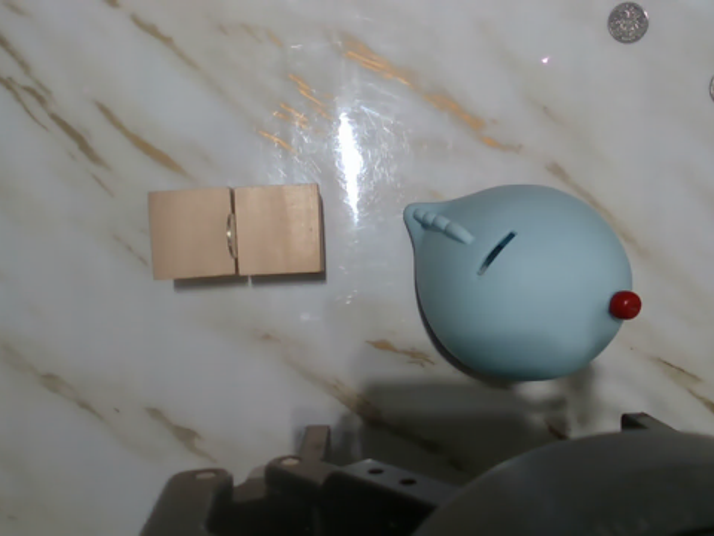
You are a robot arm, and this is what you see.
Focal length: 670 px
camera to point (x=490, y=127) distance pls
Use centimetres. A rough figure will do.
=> 42
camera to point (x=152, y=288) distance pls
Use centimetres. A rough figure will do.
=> 43
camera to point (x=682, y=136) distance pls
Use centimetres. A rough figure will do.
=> 42
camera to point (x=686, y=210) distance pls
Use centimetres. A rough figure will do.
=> 43
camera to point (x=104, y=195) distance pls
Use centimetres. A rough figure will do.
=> 43
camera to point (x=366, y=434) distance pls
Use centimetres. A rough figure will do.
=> 43
